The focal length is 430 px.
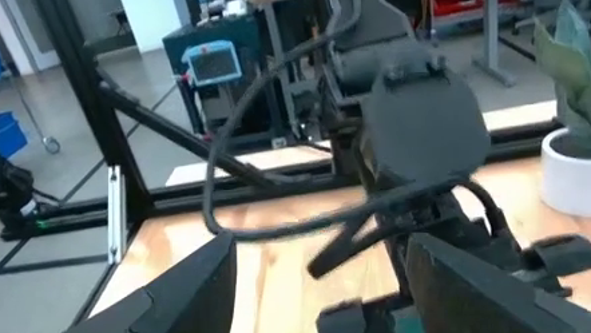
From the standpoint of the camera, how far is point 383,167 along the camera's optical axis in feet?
0.715

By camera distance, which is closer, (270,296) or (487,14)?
(270,296)

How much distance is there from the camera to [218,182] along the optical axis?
0.734 metres

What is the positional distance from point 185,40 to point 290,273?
2402 mm

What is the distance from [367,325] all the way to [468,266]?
0.670ft

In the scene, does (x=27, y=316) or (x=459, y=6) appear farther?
(x=459, y=6)

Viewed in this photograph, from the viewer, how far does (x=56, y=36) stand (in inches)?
22.31

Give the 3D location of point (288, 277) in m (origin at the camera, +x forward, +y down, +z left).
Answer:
(0.514, 0.133, 0.009)

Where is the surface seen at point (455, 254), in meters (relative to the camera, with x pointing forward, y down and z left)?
(0.091, 0.018, -0.033)

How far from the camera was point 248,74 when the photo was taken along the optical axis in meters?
2.780

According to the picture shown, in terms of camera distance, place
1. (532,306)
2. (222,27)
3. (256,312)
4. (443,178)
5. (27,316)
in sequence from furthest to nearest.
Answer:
(222,27) → (27,316) → (256,312) → (443,178) → (532,306)

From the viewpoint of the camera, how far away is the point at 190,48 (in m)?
2.629

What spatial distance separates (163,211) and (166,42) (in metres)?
2.197

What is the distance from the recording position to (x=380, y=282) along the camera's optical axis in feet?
1.563

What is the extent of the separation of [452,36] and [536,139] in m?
3.969

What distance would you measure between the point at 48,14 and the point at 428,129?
544 mm

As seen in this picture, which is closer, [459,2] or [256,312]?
[256,312]

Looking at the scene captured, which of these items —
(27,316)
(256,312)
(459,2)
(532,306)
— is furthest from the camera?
(459,2)

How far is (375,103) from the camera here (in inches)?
9.03

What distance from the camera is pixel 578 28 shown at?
17.84 inches

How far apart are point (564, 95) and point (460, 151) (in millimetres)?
330

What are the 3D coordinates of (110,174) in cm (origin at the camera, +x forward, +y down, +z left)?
(66.4, 1.3, 29.1)

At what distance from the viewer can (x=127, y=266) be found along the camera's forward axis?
23.82 inches
